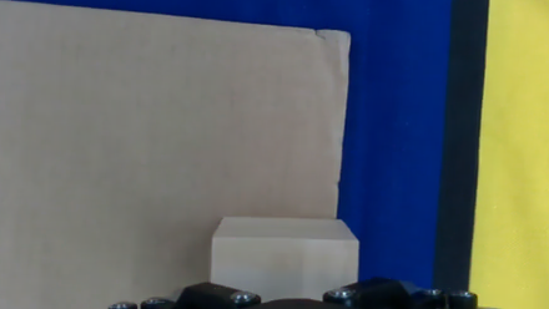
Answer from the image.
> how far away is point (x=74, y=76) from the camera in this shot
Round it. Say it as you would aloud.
twenty-nine centimetres
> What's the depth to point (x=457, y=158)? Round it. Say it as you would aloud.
twenty-nine centimetres
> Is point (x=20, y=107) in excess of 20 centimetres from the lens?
yes
